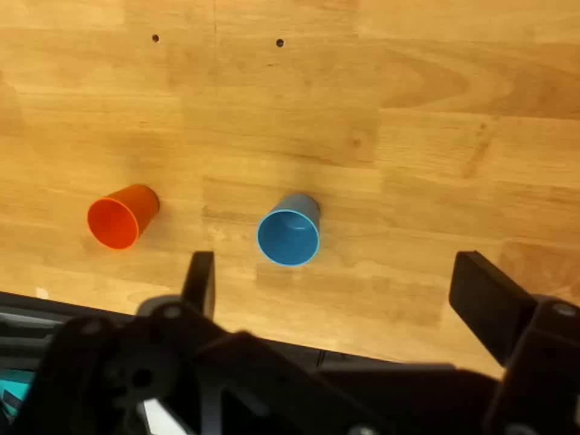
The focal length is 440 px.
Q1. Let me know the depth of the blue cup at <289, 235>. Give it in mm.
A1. 600 mm

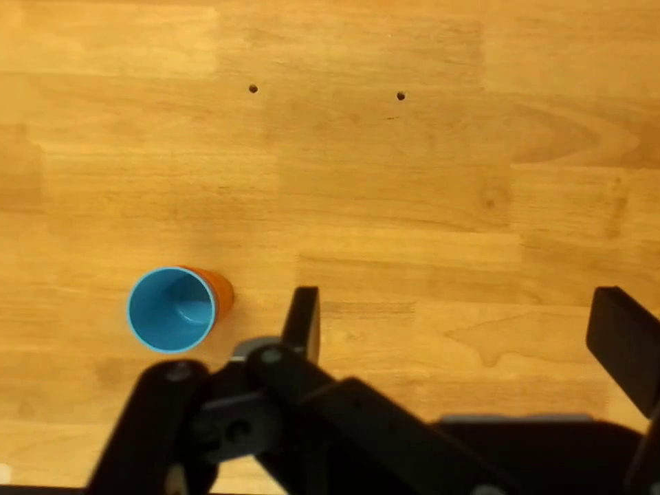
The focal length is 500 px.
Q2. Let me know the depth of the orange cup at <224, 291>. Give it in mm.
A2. 529 mm

